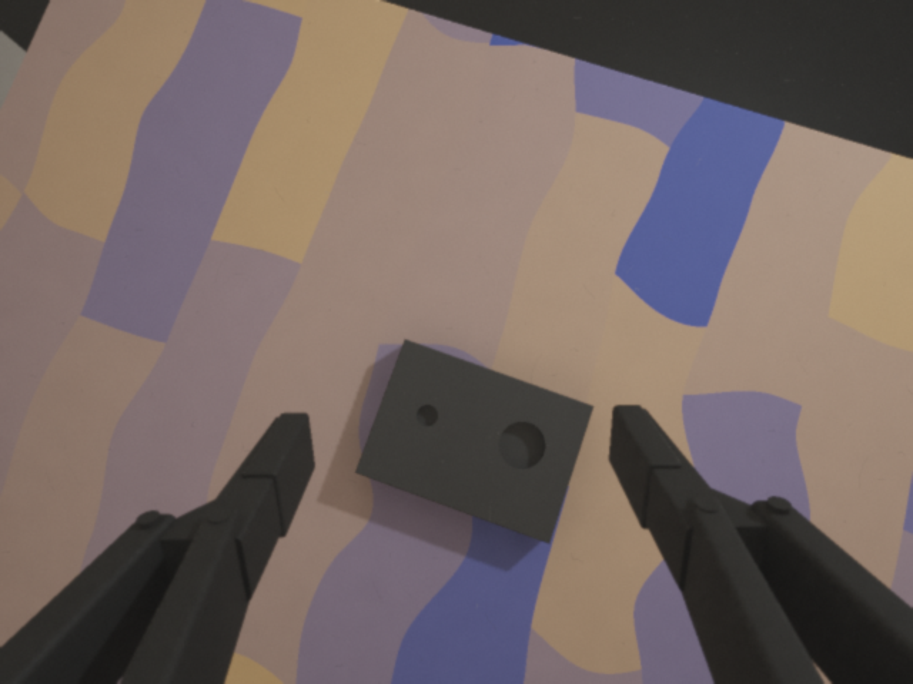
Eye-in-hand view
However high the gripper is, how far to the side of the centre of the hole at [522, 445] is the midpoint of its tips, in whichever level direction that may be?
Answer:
about 2.9cm
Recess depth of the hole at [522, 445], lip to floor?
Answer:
about 0.5cm
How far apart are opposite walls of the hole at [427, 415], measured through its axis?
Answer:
about 1.0cm
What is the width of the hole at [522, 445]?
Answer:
about 2.1cm
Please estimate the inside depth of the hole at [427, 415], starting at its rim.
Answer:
about 0.4cm
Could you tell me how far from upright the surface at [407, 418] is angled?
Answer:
about 90 degrees
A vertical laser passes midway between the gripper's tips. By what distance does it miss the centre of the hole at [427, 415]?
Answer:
about 1.5cm
